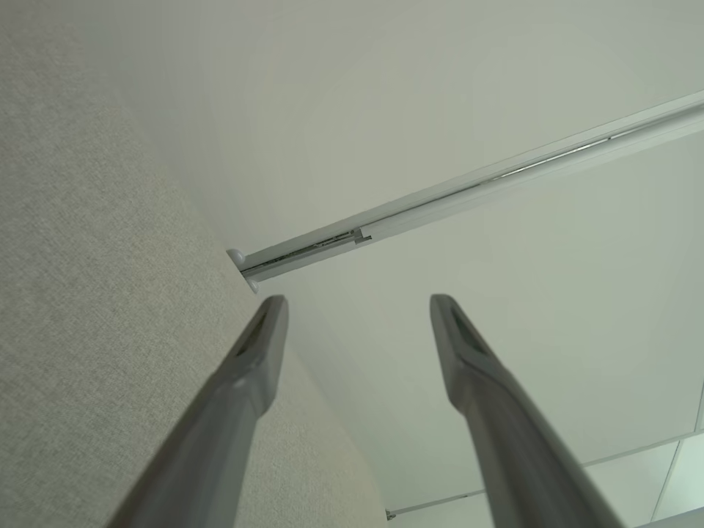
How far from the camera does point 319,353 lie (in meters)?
0.88

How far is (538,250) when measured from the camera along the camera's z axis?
0.77 meters

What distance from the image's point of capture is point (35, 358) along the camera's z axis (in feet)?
0.56

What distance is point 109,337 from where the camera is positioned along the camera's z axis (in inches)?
8.42

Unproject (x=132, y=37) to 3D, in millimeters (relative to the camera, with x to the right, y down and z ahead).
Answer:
(-343, -354, 573)

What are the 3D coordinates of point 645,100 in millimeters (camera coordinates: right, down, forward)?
(543, -305, 636)

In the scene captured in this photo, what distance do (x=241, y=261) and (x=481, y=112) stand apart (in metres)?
0.55

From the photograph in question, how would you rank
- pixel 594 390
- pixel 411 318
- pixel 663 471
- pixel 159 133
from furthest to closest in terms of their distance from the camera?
pixel 663 471 > pixel 594 390 > pixel 411 318 > pixel 159 133

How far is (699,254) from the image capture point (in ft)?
2.57

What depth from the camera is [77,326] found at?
7.78 inches

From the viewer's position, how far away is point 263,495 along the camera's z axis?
29.5cm

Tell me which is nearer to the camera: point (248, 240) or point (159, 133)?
point (159, 133)

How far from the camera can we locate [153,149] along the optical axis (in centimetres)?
36.2

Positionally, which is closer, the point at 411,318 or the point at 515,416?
the point at 515,416

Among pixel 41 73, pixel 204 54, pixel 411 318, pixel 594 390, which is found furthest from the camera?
pixel 594 390

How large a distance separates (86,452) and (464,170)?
68.7cm

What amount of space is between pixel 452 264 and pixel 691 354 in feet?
2.61

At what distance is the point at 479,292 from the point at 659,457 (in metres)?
1.02

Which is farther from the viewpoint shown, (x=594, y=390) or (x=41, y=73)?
(x=594, y=390)

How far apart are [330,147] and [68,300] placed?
21.10 inches

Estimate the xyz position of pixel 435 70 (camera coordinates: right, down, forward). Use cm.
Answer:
(14.1, -32.8, 61.2)

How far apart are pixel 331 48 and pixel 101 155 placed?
17.50 inches

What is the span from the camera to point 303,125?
0.65 metres
